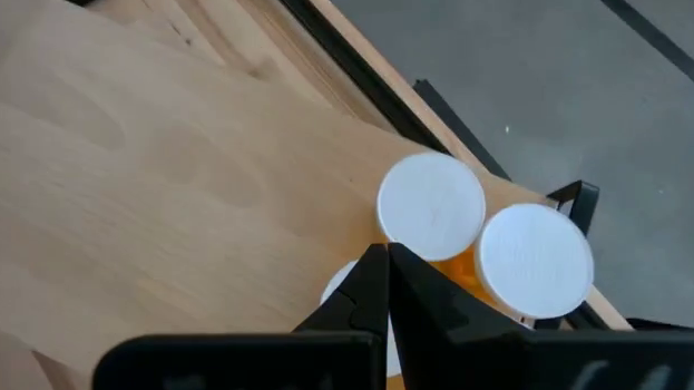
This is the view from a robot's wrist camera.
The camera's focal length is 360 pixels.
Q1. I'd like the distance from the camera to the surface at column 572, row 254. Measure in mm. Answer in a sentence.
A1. Its depth is about 134 mm.

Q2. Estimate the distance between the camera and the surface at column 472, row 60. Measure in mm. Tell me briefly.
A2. About 1282 mm.

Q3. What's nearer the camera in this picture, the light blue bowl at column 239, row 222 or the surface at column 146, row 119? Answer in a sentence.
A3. I can't tell, because I don't see any light blue bowl.

